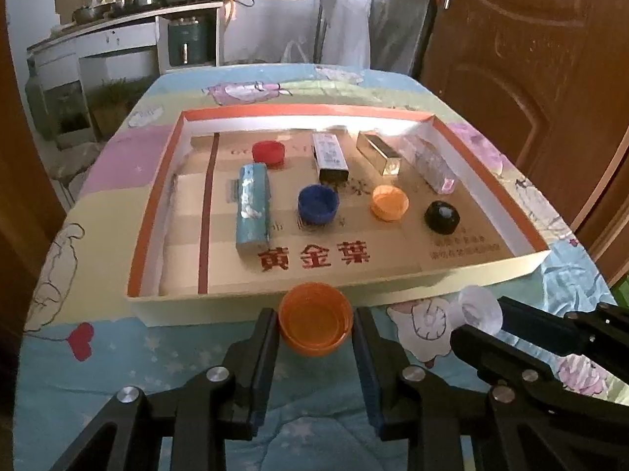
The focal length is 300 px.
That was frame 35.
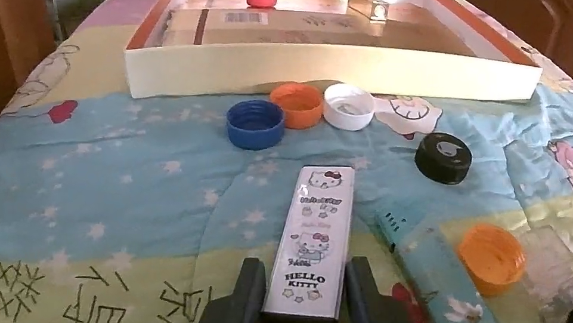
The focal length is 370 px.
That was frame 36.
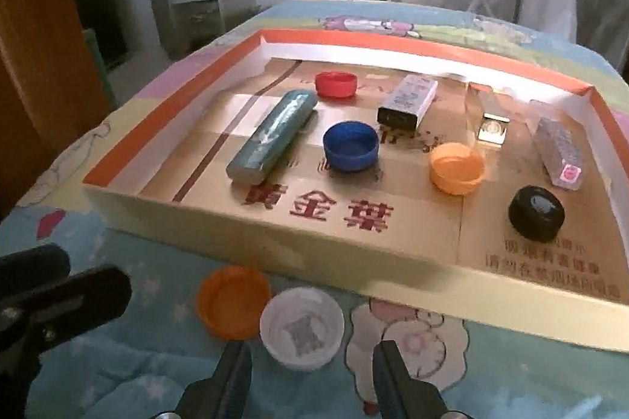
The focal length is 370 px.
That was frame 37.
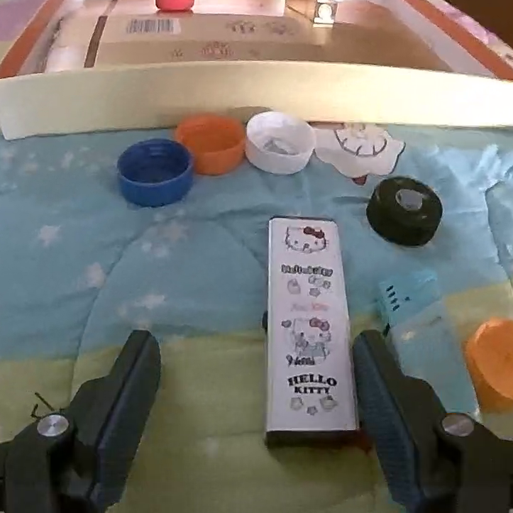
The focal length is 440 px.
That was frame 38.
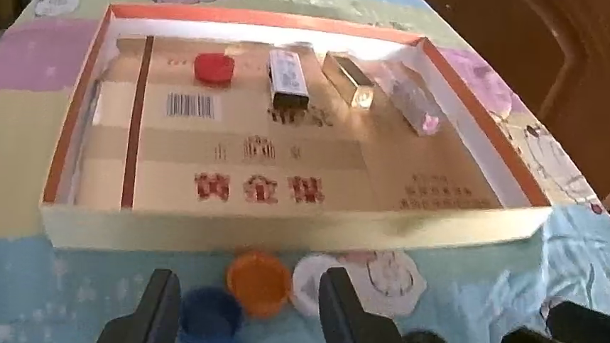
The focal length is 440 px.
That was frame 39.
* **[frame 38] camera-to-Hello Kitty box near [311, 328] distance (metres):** 0.123
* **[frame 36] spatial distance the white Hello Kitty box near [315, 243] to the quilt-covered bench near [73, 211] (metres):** 0.107
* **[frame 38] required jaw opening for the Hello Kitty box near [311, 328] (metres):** 0.024
